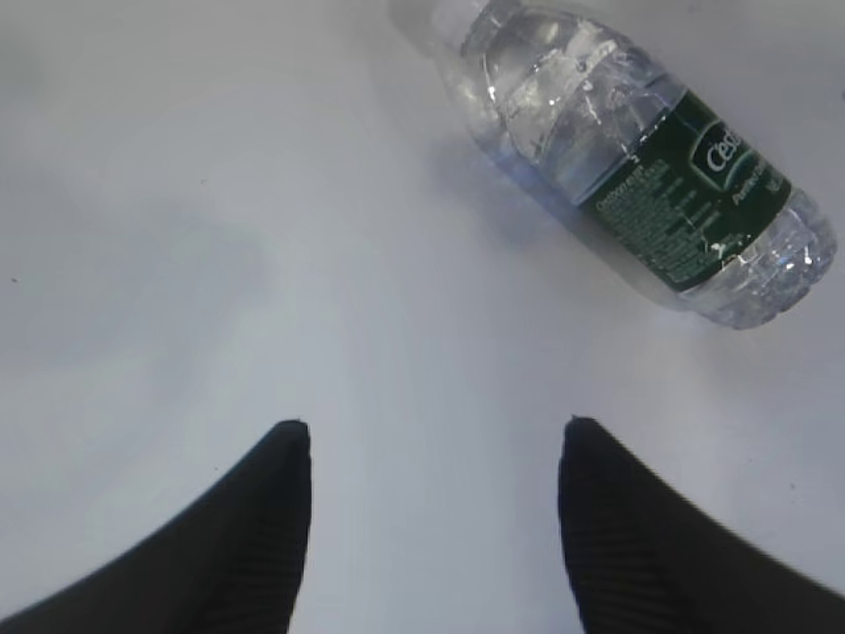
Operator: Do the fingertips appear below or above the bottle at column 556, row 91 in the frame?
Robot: Below
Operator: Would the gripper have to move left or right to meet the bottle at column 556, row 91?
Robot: Right
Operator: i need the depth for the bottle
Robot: 0.245 metres
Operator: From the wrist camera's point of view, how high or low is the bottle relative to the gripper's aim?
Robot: Up: 0.056 metres
